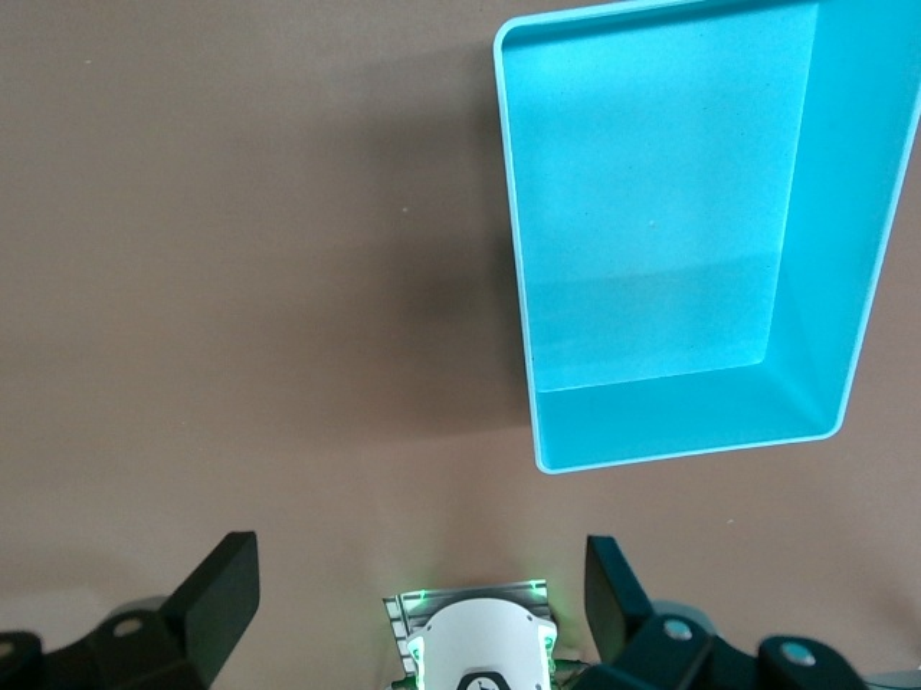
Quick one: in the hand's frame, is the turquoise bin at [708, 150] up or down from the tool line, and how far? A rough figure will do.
18 centimeters up
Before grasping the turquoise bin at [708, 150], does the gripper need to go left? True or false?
false
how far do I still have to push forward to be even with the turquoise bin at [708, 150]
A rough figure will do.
approx. 28 centimeters
